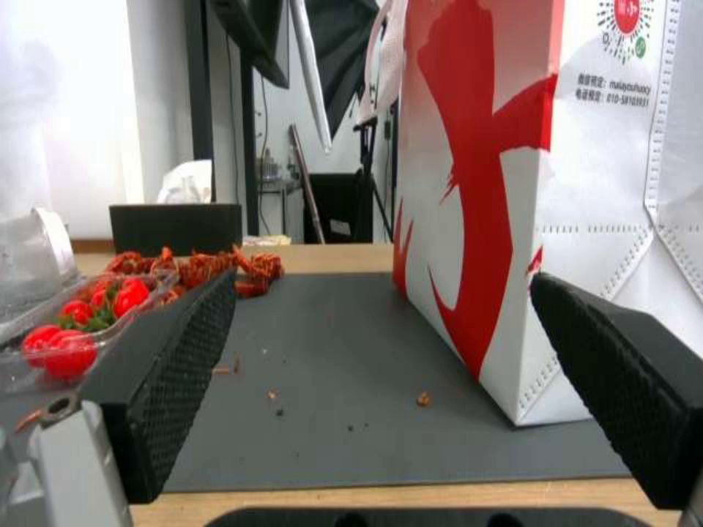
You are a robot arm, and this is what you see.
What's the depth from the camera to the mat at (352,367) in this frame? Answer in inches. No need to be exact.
12 inches
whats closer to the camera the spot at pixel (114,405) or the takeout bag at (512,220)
the spot at pixel (114,405)
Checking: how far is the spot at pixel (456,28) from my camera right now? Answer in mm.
256 millimetres
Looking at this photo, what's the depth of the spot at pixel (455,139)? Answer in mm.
265 millimetres
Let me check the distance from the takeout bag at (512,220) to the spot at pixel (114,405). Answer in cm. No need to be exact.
21 centimetres
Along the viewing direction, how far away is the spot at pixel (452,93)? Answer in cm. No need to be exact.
27 centimetres
